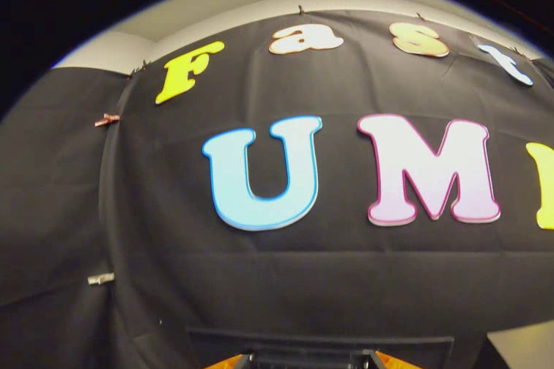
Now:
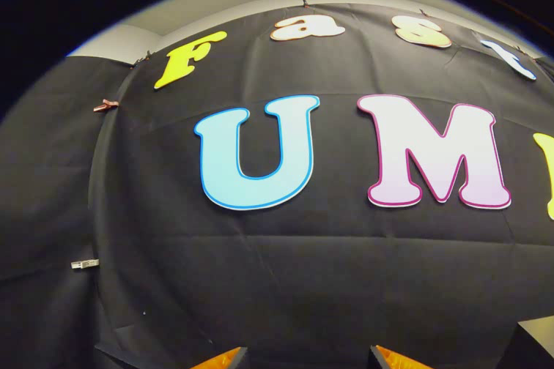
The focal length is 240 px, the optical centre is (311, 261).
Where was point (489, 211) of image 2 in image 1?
[480, 224]
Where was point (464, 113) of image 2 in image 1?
[459, 129]
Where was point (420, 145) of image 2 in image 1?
[415, 165]
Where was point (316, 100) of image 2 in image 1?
[318, 122]
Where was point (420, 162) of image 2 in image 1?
[416, 181]
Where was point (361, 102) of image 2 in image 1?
[361, 123]
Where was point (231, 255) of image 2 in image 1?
[245, 270]
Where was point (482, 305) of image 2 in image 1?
[474, 310]
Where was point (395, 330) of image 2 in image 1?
[395, 335]
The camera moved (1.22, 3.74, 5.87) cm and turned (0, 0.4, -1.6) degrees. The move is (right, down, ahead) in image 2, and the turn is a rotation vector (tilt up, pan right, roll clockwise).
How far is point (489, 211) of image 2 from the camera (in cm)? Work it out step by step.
In image 1: (480, 224)
Lens distortion: too large to triangulate
Depth ≈ 42.6 cm
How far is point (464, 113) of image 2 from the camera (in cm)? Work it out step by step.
In image 1: (459, 129)
Lens distortion: too large to triangulate
Depth ≈ 37.7 cm
